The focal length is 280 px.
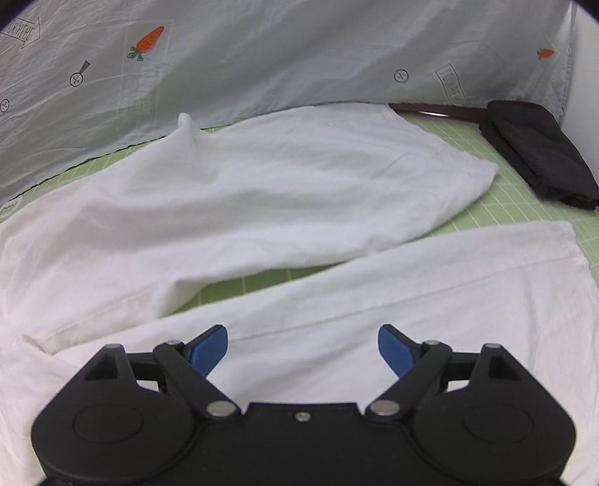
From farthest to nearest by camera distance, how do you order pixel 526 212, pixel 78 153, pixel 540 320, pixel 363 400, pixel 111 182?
pixel 78 153 > pixel 526 212 > pixel 111 182 > pixel 540 320 > pixel 363 400

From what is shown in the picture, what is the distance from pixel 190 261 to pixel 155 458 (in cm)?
21.5

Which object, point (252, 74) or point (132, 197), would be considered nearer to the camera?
point (132, 197)

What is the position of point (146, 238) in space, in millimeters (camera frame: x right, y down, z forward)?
(-158, -20, 246)

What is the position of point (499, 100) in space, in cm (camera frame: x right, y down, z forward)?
(45.0, -36.8, 45.2)

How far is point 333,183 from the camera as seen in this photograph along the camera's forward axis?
1.026ft

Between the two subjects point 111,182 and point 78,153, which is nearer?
point 111,182

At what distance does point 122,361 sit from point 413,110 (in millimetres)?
596

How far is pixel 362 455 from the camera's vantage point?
0.04m

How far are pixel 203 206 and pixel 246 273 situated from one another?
0.09 metres

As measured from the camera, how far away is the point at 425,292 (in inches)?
8.68

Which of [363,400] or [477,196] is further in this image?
[477,196]

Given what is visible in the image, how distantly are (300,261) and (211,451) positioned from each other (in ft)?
0.66

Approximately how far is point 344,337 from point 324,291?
0.04 m

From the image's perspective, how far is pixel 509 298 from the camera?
21.6cm

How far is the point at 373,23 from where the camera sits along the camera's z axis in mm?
329

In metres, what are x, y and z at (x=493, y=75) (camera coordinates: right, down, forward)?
(0.396, -0.386, 0.391)

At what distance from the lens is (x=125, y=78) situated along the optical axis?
318 mm

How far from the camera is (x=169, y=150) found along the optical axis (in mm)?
263

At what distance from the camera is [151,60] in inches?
12.36

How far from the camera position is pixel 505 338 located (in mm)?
190

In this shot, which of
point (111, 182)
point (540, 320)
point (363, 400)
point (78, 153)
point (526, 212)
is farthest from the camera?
point (78, 153)
